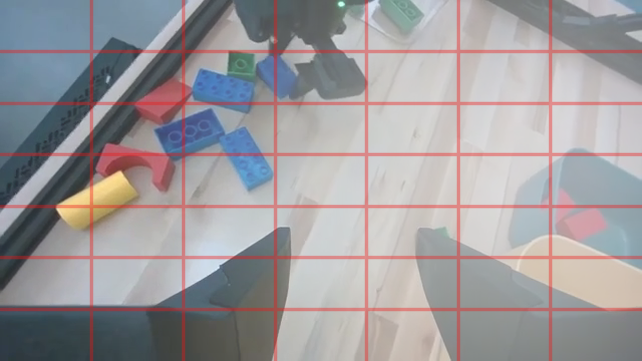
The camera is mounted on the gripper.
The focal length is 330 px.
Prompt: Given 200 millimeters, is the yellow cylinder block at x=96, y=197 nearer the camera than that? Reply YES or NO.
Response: NO

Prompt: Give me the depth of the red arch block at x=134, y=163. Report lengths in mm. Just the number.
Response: 333

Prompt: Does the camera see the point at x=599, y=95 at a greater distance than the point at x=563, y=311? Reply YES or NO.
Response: YES

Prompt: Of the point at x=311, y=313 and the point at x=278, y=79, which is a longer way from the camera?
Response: point at x=278, y=79

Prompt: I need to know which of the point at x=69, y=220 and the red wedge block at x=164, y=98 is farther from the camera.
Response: red wedge block at x=164, y=98

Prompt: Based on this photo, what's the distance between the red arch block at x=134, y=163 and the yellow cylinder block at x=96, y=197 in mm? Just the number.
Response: 51

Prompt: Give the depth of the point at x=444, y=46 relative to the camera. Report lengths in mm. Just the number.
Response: 499

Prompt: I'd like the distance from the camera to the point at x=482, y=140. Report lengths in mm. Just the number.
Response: 456

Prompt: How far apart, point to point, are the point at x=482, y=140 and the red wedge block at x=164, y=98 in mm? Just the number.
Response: 412

